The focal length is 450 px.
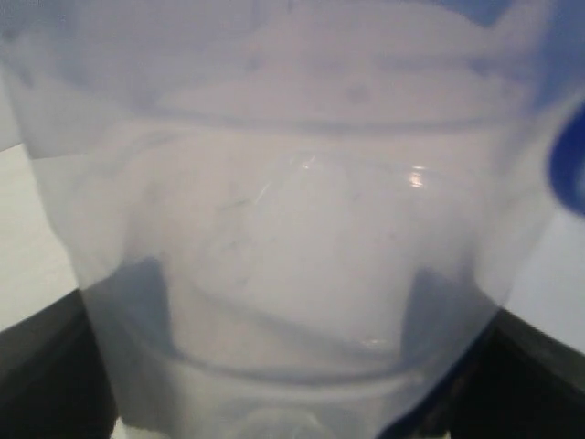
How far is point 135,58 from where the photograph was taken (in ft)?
1.03

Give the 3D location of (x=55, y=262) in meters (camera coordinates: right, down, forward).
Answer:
(-0.137, 0.037, 0.263)

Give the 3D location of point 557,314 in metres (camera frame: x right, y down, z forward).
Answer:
(0.134, 0.058, 0.230)

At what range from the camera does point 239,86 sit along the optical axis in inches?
12.62

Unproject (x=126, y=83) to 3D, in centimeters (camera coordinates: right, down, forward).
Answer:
(-11.4, -8.0, 31.6)

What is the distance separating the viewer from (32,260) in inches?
10.42

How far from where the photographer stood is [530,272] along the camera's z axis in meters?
0.26

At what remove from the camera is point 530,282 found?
9.85 inches

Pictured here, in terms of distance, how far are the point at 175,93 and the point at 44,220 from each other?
0.12 meters

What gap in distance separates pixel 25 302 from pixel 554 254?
29.7 centimetres

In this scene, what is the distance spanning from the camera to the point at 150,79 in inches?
12.44

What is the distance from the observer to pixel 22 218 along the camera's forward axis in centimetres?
30.3

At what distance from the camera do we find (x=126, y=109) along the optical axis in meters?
0.32

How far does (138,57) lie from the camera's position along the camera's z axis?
0.31m

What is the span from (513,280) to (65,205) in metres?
0.28
